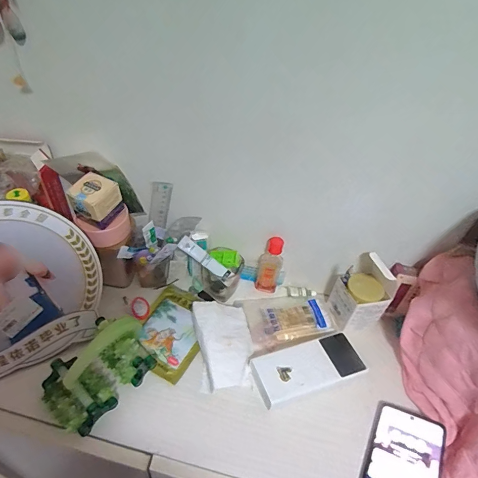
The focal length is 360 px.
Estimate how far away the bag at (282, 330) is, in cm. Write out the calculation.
Opposite edges: (248, 329), (330, 314)
Physical size ≈ 13.6 cm
Size in the image = √((330 - 248)² + (329 - 314)²) = 83 px
Distance from the camera = focal length · physical size / size in the image = 360 · 13.6 / 83 = 59.0 cm
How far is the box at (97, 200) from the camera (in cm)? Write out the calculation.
Opposite edges: (76, 213), (111, 179)
Physical size ≈ 7.3 cm
Size in the image = √((111 - 76)² + (213 - 179)²) = 49 px
Distance from the camera = focal length · physical size / size in the image = 360 · 7.3 / 49 = 53.6 cm
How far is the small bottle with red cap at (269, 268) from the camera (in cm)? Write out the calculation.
Opposite edges: (276, 236), (263, 292)
Physical size ≈ 9.6 cm
Size in the image = √((276 - 263)² + (292 - 236)²) = 57 px
Distance from the camera = focal length · physical size / size in the image = 360 · 9.6 / 57 = 60.6 cm
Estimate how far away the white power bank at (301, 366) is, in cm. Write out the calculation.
Opposite edges: (256, 385), (354, 348)
Physical size ≈ 15.1 cm
Size in the image = √((354 - 256)² + (385 - 348)²) = 105 px
Distance from the camera = focal length · physical size / size in the image = 360 · 15.1 / 105 = 51.8 cm
